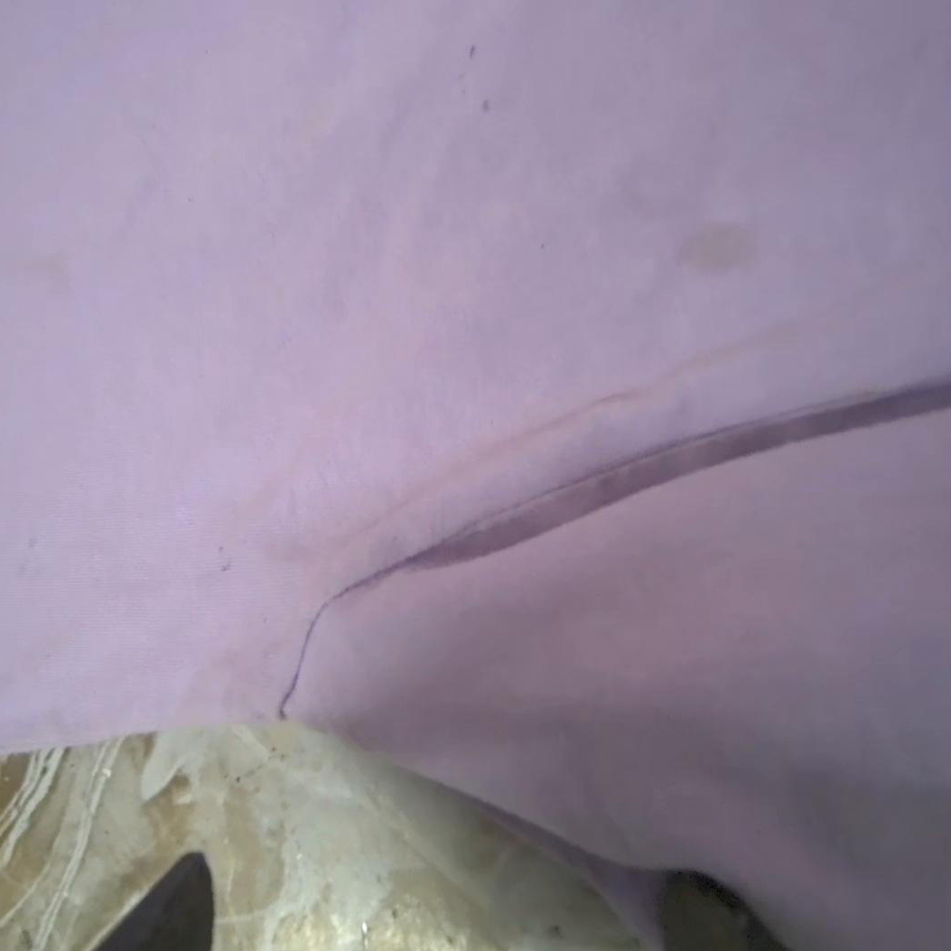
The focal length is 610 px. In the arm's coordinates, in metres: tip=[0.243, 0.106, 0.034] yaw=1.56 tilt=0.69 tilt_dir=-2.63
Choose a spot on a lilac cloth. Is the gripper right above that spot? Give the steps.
Lilac cloth: at (122, 340)
Going straight down, the gripper lands at: (472, 837)
Gap right in the picture ≈ -0.086 m
Gap up in the picture ≈ 0.101 m
Picture right, in the arm's axes = (cos(yaw), sin(yaw)) = (cos(1.56), sin(1.56)) = (0.011, 1.000)
Picture up, in the arm's axes = (-sin(yaw), cos(yaw)) = (-1.000, 0.011)
Move = gap right × picture right + gap up × picture up = -0.086 × (0.011, 1.000) + 0.101 × (-1.000, 0.011) = (-0.102, -0.085) m
New position = tip + move = (0.243, 0.106) + (-0.102, -0.085) = (0.141, 0.021) m
Distance to move = √((-0.102)² + (-0.085)²) = 0.133 m
Lined up (within 0.02 m)? 0.133 ≥ 0.02, so no
